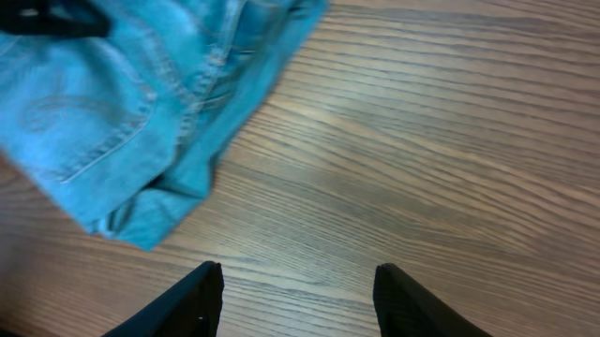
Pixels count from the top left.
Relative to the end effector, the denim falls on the left.
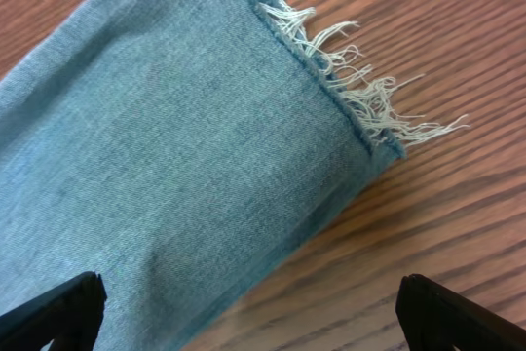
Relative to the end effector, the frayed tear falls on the right.
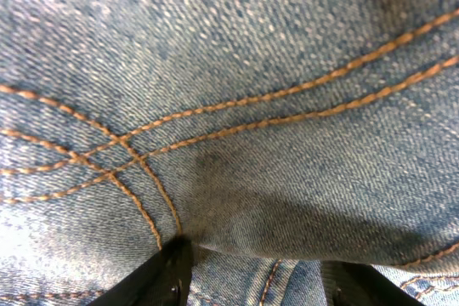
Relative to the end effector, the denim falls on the right.
